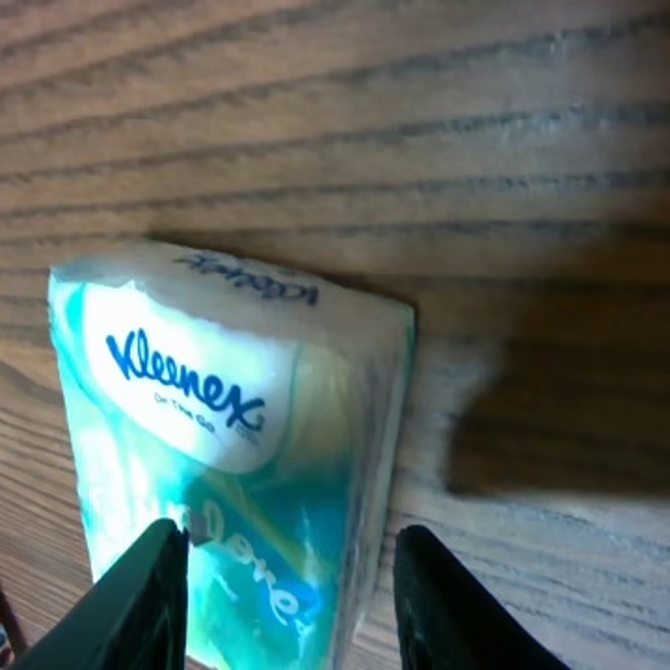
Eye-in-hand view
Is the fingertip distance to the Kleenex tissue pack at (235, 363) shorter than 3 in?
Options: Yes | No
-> Yes
